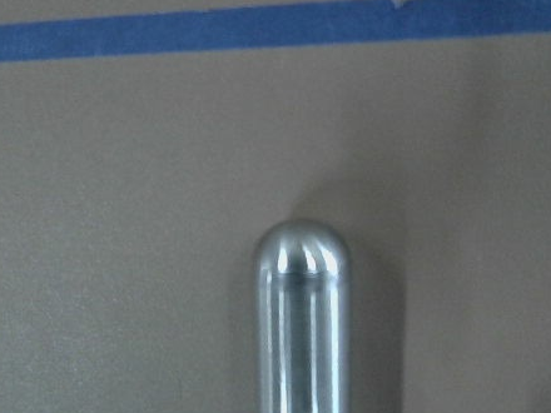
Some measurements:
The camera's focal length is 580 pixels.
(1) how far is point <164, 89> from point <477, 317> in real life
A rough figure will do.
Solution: Roughly 4 inches.
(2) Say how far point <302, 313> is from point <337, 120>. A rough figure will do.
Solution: Roughly 2 inches.
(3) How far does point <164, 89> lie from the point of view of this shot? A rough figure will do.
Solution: Roughly 6 inches.
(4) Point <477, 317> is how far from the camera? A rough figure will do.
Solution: Roughly 6 inches.
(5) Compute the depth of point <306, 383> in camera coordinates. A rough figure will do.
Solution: Roughly 6 inches.
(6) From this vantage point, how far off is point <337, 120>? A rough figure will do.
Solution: Roughly 6 inches.
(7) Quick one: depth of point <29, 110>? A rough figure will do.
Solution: Roughly 6 inches.
